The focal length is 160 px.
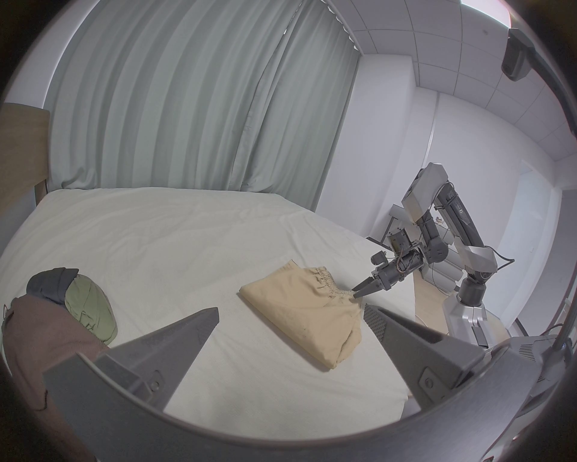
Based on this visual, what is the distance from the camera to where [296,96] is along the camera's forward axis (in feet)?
4.048

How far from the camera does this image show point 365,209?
2.045 m

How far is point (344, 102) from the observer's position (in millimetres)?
1693

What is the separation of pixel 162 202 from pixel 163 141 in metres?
0.482

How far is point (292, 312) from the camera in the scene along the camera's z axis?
0.943ft

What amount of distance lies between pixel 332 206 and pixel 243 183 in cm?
134.1

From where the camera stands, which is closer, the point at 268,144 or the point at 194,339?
the point at 194,339

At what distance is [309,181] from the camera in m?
1.995

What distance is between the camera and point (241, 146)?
1.166 metres

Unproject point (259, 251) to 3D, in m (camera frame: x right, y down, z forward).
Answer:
(-0.100, 0.069, 0.539)

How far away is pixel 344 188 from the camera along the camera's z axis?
209.8cm

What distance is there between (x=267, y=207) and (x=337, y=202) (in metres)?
1.402

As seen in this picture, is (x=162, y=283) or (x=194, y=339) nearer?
(x=194, y=339)

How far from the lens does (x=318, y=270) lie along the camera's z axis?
1.451 ft

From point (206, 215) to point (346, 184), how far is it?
6.340ft

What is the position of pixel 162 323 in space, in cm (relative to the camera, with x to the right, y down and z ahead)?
(-22.7, 16.6, 20.7)

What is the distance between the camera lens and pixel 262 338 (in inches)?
10.23

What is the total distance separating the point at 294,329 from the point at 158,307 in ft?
0.885

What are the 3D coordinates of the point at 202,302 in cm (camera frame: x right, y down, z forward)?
(-17.9, 14.7, 28.3)

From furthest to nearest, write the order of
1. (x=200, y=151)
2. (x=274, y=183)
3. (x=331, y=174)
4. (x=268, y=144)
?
(x=331, y=174)
(x=274, y=183)
(x=268, y=144)
(x=200, y=151)

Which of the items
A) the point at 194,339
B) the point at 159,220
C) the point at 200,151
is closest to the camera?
the point at 194,339

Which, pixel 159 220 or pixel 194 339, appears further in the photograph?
pixel 159 220

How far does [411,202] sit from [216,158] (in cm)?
127.8
